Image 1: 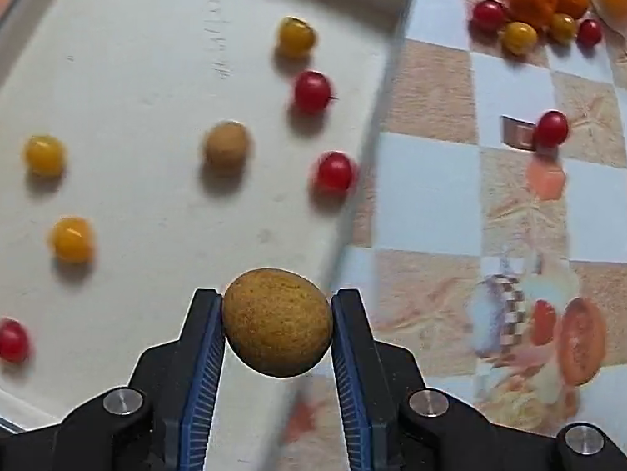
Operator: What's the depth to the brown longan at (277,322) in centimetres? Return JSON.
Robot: {"result_cm": 10.7}
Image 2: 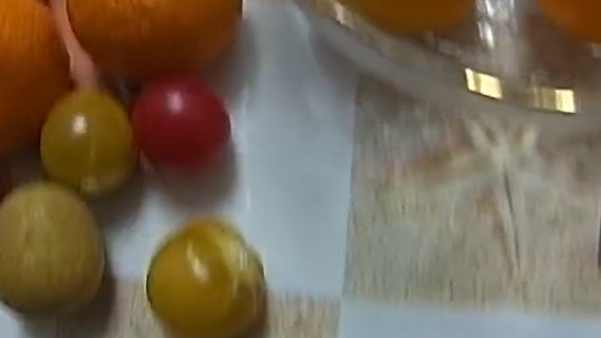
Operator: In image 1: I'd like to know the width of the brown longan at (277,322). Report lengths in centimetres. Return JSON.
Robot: {"result_cm": 2.4}
